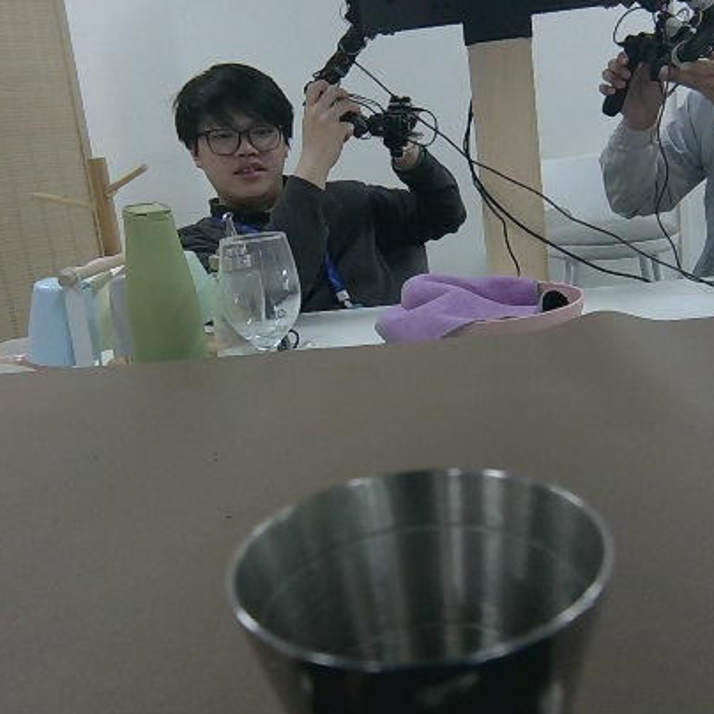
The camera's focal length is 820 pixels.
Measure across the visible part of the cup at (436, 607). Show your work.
Actual size ≈ 4.6 cm
Edges: (234, 607), (596, 607)
Apparent size = 596 - 234 = 362 px
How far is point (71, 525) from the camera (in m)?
0.401
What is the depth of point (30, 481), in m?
0.465
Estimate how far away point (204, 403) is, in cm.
57.4
